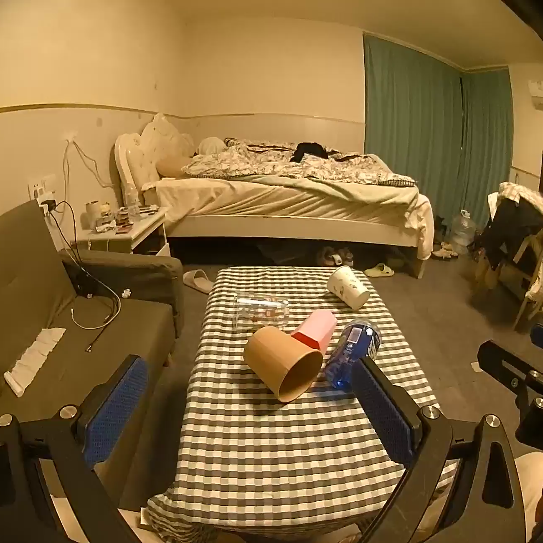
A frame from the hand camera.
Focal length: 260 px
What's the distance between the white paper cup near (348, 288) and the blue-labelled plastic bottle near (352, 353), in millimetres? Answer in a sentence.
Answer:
As the crow flies, the white paper cup near (348, 288) to the blue-labelled plastic bottle near (352, 353) is 209 mm.
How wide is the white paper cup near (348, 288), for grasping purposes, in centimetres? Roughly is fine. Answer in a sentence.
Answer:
Edge to edge, the white paper cup near (348, 288) spans 6 cm.
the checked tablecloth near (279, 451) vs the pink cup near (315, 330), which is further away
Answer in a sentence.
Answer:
Measured from the camera, the farther of the checked tablecloth near (279, 451) and the pink cup near (315, 330) is the pink cup.
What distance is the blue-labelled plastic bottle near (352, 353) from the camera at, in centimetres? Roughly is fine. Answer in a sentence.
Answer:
The blue-labelled plastic bottle near (352, 353) has a depth from the camera of 34 cm.
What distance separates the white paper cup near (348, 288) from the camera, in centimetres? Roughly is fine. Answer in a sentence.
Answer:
The camera is separated from the white paper cup near (348, 288) by 51 cm.
